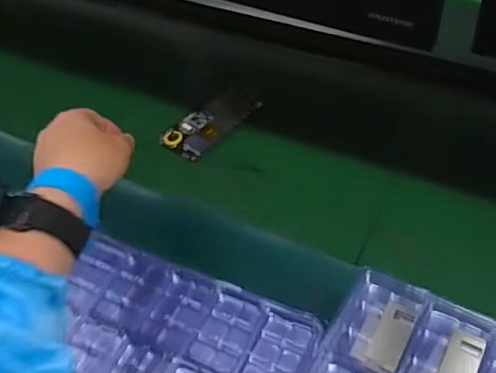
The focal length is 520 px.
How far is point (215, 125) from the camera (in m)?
0.646
